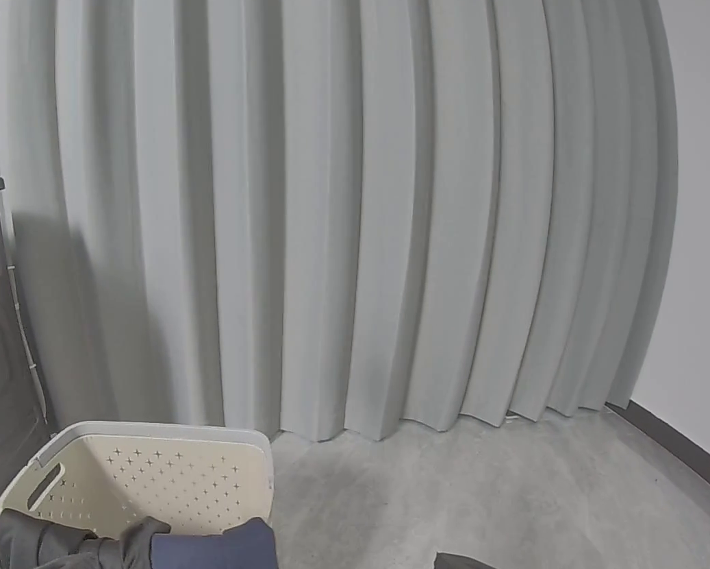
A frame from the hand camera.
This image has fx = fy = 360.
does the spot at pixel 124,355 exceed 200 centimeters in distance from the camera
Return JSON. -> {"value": false}
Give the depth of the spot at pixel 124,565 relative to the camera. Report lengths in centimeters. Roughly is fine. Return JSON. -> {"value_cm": 24}
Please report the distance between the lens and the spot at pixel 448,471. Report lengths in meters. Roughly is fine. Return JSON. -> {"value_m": 0.98}
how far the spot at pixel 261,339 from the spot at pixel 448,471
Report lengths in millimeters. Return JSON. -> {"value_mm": 676}
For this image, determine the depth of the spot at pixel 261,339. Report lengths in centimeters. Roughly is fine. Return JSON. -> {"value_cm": 93}
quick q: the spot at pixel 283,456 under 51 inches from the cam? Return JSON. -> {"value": true}
